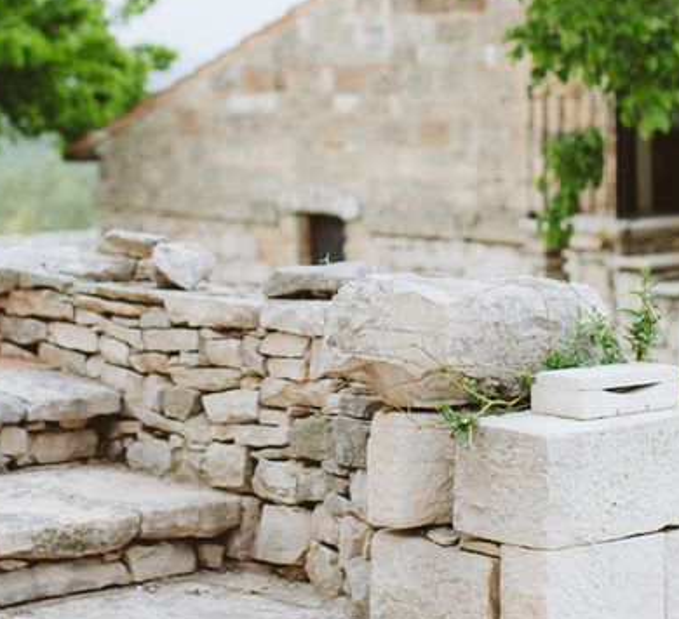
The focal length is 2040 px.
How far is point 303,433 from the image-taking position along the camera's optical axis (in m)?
6.47

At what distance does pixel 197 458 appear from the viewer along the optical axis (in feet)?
22.5

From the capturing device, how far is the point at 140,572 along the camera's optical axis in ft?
21.2

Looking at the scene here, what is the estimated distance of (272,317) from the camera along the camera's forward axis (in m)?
6.56

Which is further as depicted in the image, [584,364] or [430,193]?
[430,193]

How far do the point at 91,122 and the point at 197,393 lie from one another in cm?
1506

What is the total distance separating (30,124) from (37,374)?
1425cm

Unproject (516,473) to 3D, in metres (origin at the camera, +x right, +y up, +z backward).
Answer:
(0.47, -0.44, -5.43)

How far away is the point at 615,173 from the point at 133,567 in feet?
32.7

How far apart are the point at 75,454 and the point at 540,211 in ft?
30.9

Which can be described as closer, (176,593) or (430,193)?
(176,593)

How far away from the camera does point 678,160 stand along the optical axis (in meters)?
17.5

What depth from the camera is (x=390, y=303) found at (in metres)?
5.74

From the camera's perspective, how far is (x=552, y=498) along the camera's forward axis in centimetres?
535

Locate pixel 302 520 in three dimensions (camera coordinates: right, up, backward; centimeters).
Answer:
(-12, -68, -653)

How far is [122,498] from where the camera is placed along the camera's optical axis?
21.7 feet

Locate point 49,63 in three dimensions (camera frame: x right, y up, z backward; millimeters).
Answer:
(-2920, 2478, -20894)

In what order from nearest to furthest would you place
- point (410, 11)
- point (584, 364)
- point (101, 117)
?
1. point (584, 364)
2. point (410, 11)
3. point (101, 117)

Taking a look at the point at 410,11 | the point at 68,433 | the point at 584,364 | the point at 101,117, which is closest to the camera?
the point at 584,364

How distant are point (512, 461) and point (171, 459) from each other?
1866 millimetres

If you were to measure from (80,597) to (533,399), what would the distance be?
64.0 inches

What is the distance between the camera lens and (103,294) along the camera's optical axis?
24.0 feet

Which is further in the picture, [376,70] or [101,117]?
[101,117]
